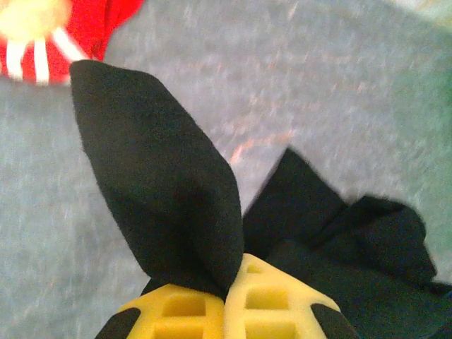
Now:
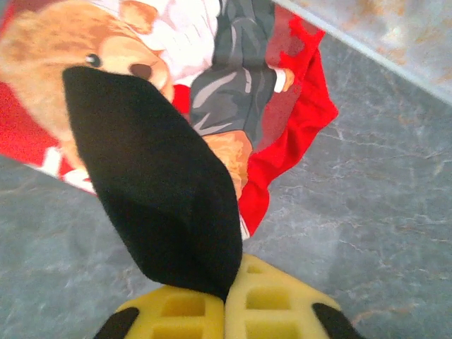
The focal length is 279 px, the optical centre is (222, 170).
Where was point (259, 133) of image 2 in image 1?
out of view
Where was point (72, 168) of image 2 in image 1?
out of view
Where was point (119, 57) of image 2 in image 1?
out of view
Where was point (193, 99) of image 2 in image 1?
out of view
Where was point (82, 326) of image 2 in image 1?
out of view
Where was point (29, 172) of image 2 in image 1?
out of view
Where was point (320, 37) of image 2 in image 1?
out of view
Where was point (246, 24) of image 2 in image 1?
out of view
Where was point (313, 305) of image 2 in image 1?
on the gripper
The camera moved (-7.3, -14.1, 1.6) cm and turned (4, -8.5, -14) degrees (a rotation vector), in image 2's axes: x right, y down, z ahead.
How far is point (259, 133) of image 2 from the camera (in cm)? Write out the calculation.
In image 1: out of view, so can't triangulate
Estimated depth ≈ 21.5 cm
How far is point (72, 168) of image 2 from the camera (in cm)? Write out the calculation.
In image 1: out of view, so can't triangulate
Estimated depth ≈ 18.7 cm
